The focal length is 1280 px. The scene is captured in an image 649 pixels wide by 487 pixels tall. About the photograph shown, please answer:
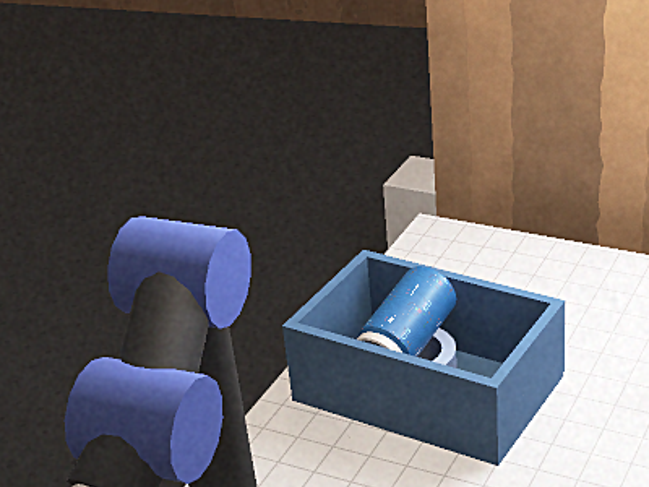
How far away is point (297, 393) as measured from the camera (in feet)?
5.469

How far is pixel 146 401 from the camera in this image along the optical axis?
1.001 m

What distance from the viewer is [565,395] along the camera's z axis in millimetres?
1635

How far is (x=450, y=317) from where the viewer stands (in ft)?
5.618

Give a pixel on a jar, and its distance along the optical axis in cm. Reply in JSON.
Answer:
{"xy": [411, 312], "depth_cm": 159.6}

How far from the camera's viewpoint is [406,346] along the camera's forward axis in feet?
5.161

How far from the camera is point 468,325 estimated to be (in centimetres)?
170.2

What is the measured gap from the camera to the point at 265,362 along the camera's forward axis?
2.902 meters

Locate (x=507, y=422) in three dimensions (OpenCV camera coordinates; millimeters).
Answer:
(220, 216, 1524)

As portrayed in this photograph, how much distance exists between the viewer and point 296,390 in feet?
5.464
